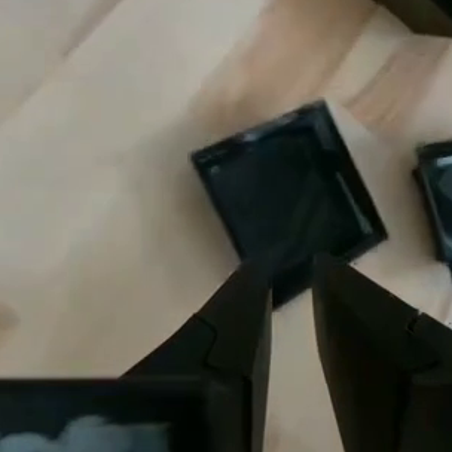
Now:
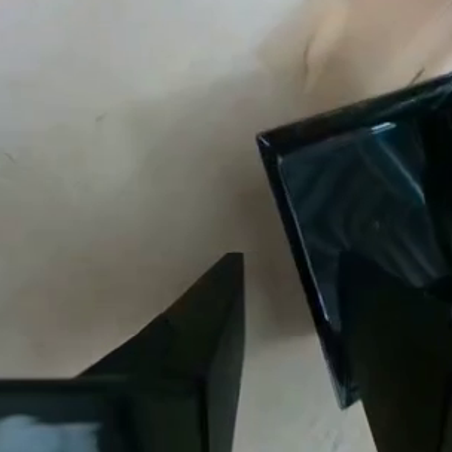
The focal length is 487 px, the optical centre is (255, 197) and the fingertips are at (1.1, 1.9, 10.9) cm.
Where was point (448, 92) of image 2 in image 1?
[313, 114]
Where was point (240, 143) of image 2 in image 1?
[181, 162]
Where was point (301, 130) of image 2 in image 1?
[215, 149]
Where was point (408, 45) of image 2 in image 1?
[292, 89]
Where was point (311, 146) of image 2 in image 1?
[226, 158]
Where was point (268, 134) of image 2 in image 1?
[196, 154]
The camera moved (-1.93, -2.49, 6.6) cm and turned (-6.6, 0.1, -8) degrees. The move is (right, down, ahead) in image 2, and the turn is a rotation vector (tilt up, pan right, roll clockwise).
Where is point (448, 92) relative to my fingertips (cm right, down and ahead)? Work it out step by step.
In image 1: (313, 114)
Lens distortion: small
Corrected for the turn = (313, 114) rotated by (6.6, -0.1, 8) degrees = (329, 64)
Shift in x = 329 − 448 = -119 px
Pixels from centre = 329 − 255 = 74 px
Depth = (focal length × move right − pixels from centre × move ahead) / shift = (487 × (-1.93) − 74 × 6.6) / (-119) = (-939.91 − 488.4) / (-119) = -1428.31 / (-119) = 12.0 cm
Right of the camera = (x − centre x) × depth / focal length = (448 − 255) × 12.0 / 487 = 4.8 cm
Down from the camera = (y − centre y) × depth / focal length = (92 − 197) × 12.0 / 487 = -2.6 cm
From the fingertips = (right, down, depth) − fingertips = (4.8, -2.6, 12.0) − (1.1, 1.9, 10.9) = (3.7, -4.5, 1.1) cm
Would the fingertips close on that exact spot? no
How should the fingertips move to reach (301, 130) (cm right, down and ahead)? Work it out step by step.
In image 1: (215, 149)
Lens distortion: small
Corrected for the turn = (215, 149) rotated by (6.6, -0.1, 8) degrees = (225, 86)
Shift in x = 225 − 301 = -76 px
Pixels from centre = 225 − 255 = -30 px
Depth = (focal length × move right − pixels from centre × move ahead) / shift = (487 × (-1.93) − (-30) × 6.6) / (-76) = (-939.91 − (-198)) / (-76) = -741.91 / (-76) = 9.8 cm
Right of the camera = (x − centre x) × depth / focal length = (301 − 255) × 9.8 / 487 = 0.9 cm
Down from the camera = (y − centre y) × depth / focal length = (130 − 197) × 9.8 / 487 = -1.3 cm
From the fingertips = (right, down, depth) − fingertips = (0.9, -1.3, 9.8) − (1.1, 1.9, 10.9) = (-0.2, -3.2, -1.1) cm
Would the fingertips close on that exact spot? no
